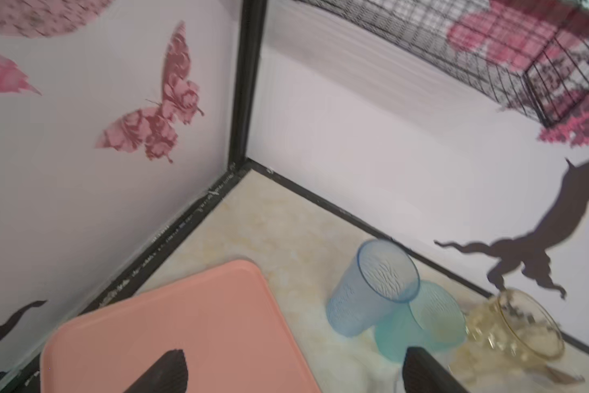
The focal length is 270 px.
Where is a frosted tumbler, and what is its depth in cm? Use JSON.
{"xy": [376, 300], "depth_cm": 31.3}
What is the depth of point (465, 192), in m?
0.487
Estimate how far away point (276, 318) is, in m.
0.402
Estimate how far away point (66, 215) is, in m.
0.308
